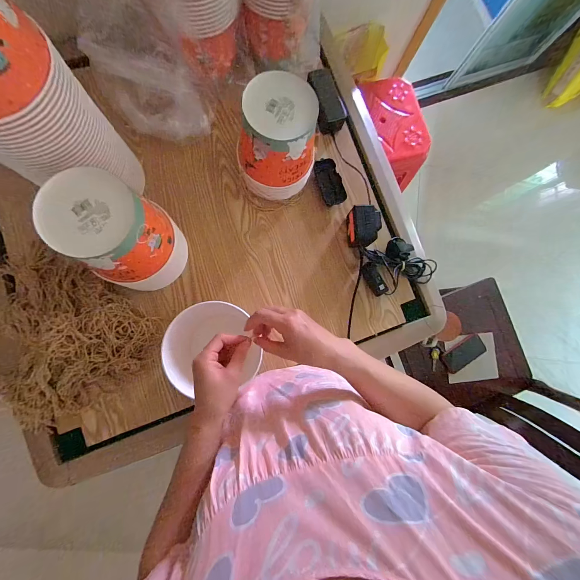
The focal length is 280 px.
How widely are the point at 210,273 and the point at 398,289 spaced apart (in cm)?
42.6

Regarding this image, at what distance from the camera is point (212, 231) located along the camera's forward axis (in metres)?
0.618

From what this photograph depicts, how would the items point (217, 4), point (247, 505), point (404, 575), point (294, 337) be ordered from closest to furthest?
point (404, 575) → point (247, 505) → point (294, 337) → point (217, 4)

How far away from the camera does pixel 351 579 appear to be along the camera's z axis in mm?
196

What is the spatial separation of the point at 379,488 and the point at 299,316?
19.9 cm

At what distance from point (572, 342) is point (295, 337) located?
0.949m

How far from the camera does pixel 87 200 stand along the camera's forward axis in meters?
0.389

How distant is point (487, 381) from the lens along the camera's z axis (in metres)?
1.003

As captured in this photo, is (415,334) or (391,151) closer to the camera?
(415,334)

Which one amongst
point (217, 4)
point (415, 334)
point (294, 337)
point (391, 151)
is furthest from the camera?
point (391, 151)

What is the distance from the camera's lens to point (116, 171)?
0.512 metres

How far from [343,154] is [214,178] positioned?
1.015ft

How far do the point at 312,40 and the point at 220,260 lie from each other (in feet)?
1.861

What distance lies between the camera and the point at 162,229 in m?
0.469

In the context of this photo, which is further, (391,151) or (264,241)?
(391,151)

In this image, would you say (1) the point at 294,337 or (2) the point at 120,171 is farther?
(2) the point at 120,171

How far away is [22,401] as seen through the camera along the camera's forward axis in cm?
51.4

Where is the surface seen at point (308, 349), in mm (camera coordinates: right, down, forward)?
(23, 76, 359)

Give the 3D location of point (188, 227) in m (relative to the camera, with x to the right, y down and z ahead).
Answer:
(-0.222, -0.137, 0.612)

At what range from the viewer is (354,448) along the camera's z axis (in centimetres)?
28.9

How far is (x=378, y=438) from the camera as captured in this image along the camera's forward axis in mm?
297

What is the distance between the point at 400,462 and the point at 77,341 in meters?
0.555

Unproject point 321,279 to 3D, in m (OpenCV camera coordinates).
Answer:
(0.073, -0.024, 0.640)
